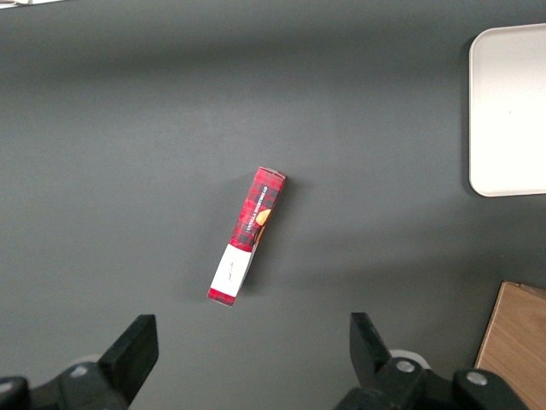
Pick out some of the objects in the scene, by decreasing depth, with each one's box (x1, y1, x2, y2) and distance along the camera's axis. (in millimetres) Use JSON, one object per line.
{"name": "white tray", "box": [469, 24, 546, 196], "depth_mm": 533}
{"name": "brown wooden box", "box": [476, 282, 546, 410], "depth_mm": 516}
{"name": "red plaid box", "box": [208, 167, 286, 306], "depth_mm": 483}

